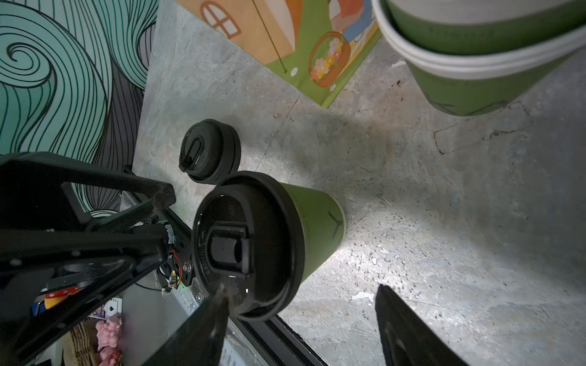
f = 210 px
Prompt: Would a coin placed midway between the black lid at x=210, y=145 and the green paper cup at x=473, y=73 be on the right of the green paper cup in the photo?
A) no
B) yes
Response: A)

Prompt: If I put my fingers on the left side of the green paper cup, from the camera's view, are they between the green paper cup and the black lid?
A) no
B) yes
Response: B)

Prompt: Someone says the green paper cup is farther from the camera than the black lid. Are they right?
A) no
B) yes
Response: A)

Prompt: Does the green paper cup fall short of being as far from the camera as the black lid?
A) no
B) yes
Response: B)

